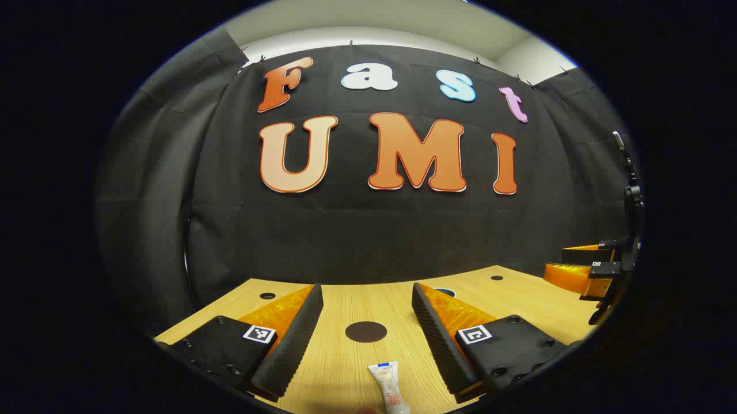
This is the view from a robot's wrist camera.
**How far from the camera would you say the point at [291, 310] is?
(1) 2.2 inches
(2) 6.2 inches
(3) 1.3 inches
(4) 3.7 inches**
4

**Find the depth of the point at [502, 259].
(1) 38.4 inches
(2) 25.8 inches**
2

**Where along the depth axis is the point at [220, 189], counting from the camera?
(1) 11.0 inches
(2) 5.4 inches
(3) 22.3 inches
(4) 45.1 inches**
3

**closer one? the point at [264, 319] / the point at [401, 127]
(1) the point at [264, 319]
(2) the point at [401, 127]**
1

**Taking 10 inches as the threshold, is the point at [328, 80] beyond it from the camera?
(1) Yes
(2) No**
1

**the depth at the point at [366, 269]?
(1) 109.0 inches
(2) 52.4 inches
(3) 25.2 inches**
3

